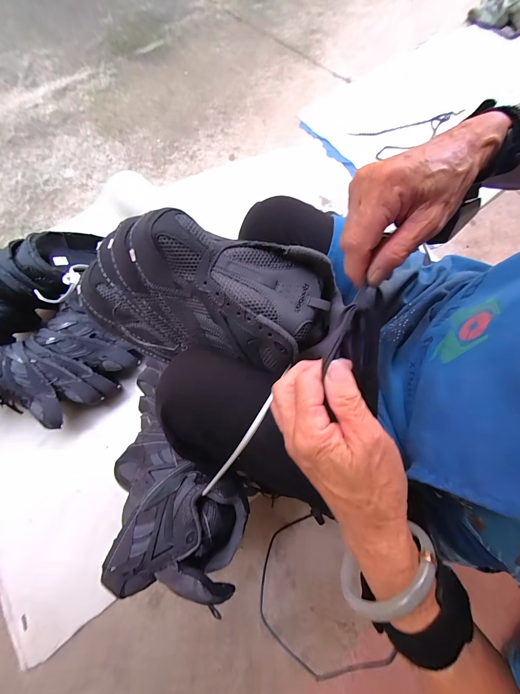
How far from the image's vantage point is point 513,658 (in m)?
0.175

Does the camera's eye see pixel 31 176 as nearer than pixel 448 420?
No

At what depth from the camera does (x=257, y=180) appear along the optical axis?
109.5 cm

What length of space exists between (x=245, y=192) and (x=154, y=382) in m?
0.906

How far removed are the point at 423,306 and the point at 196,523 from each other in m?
0.391

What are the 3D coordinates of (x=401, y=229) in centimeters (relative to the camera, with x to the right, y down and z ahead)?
(10.1, -8.4, 19.5)

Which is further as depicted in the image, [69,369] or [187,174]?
[187,174]

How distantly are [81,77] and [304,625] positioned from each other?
2.223m

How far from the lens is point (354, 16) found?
4.853ft

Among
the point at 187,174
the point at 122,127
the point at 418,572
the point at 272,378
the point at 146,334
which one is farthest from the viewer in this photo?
the point at 122,127

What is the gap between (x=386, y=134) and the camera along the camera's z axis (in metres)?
1.094

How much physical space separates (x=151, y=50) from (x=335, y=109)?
103.8 cm

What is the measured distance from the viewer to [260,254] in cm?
27.1

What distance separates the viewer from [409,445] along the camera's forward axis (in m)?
0.228

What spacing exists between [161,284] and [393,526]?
0.269 m

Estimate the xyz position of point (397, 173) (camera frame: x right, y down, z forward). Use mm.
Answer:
(87, -110, 173)

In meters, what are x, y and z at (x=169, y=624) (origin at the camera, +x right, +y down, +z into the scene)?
(-0.190, 0.582, 0.569)

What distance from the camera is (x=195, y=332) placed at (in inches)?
11.53

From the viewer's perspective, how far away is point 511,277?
227 millimetres

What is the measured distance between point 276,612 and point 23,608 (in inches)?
20.89

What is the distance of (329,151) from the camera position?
1.042 metres

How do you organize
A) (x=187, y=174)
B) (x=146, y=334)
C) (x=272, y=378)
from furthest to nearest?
(x=187, y=174) > (x=146, y=334) > (x=272, y=378)

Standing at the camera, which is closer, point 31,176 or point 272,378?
point 272,378
